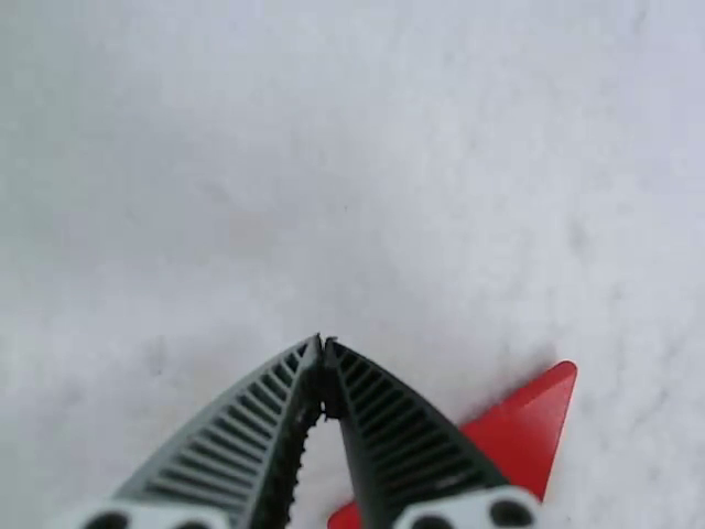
distance camera the red triangle at (517, 439)
Measure in centimetres. Reply in plain English.
=> Close to 15.9 centimetres.
Straight-line distance, the spot at pixel (606, 88) to the red triangle at (517, 439), in centimetres? Reply in plain English.
=> Roughly 11.2 centimetres in a straight line.
Tell me which of the spot at pixel (517, 195) and the spot at pixel (505, 487) is more distant from the lens. Reply in plain English.
=> The spot at pixel (517, 195) lies farther out.
distance camera the spot at pixel (491, 41)
Measure in centimetres. Reply in plain English.
=> Roughly 14.9 centimetres from the viewpoint.
What's the z-distance of the spot at pixel (513, 197) from the camera, in centimetres? Reply in plain English.
=> Close to 15.3 centimetres.
Depth estimate for the spot at pixel (487, 223), please. Measure in centimetres. Reply in plain English.
=> Somewhere near 15.3 centimetres.
How far off is the spot at pixel (17, 128) from whoever took this picture, in centimetres? Reply in plain English.
=> 14.0 centimetres from the camera.
